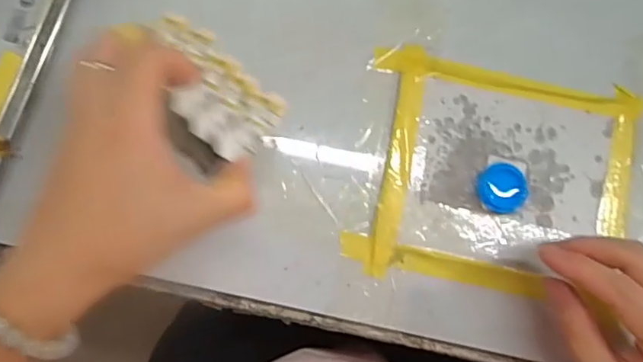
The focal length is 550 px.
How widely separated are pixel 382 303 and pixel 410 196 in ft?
0.218

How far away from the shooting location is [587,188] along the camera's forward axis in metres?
0.354

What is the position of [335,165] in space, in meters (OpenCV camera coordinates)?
(0.008, -0.010, 0.346)

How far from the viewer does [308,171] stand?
344 millimetres

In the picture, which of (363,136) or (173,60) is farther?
(363,136)

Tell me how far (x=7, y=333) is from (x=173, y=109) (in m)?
0.120

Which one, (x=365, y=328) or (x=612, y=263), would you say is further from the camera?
(x=365, y=328)

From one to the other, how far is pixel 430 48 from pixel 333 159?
0.098 metres

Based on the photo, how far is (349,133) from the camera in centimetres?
35.0

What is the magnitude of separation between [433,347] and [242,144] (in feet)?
0.587

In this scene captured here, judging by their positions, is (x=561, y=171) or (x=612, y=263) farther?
(x=561, y=171)

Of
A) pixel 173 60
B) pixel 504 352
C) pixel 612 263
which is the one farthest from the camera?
pixel 504 352

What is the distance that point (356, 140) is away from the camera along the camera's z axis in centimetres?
34.9

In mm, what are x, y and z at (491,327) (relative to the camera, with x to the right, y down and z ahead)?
(99, 84, 339)

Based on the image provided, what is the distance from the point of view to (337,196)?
0.344 m

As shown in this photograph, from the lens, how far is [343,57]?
355mm

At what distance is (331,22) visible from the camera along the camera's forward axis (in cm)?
35.5

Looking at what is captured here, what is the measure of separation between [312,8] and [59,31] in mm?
158

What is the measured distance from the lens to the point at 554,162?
1.168 feet

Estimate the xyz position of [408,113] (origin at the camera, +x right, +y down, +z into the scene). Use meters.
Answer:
(0.054, -0.043, 0.350)

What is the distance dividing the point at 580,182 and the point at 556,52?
0.089m

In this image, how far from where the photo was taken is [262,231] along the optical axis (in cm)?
34.0

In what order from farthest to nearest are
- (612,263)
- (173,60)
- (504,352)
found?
(504,352) → (612,263) → (173,60)
